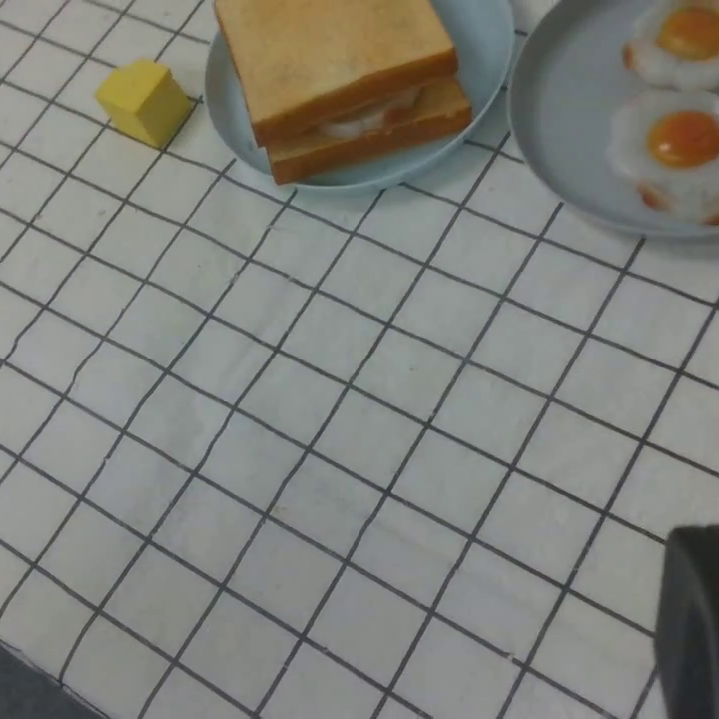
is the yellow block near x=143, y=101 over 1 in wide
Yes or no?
Yes.

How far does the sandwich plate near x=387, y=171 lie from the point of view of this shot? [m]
It's 0.518 m away.

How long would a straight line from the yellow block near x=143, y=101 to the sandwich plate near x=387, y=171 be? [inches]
Roughly 6.0 in in a straight line.

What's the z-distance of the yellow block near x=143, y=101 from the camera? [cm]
Estimated at 54.0 cm.

